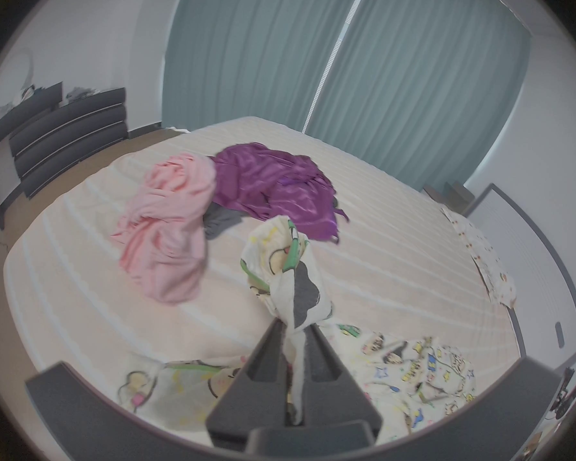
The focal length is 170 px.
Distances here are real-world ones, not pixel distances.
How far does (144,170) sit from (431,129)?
71.46 inches

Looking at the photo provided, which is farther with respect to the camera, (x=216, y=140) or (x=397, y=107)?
(x=397, y=107)

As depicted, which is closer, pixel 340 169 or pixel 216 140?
pixel 216 140

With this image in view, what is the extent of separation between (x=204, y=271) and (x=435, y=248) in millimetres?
769

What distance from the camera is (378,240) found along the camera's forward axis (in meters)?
0.433

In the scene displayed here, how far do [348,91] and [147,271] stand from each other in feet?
5.011

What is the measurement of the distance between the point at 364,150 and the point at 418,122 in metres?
0.523

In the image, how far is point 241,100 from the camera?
1217 millimetres

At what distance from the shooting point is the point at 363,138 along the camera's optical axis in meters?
1.202

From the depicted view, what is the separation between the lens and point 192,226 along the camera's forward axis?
9.05 inches

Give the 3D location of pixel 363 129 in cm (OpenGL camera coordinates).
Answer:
(61.0, 82.4, -115.8)

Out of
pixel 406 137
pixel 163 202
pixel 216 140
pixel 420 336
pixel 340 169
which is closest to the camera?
pixel 163 202

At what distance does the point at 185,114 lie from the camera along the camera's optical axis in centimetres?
137.6

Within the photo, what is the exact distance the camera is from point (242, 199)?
318mm

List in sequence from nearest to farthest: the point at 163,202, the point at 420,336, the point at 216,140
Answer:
the point at 163,202 → the point at 420,336 → the point at 216,140

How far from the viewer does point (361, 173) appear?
828 mm

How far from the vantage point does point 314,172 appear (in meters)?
0.397

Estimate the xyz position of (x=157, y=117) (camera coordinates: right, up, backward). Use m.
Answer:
(-1.527, 1.315, -1.416)

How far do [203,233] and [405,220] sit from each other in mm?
700

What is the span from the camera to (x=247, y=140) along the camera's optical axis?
67.1cm

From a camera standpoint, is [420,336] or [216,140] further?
[216,140]

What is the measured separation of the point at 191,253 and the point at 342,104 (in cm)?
144.8

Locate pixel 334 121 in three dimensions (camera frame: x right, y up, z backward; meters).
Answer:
(0.373, 0.887, -1.181)
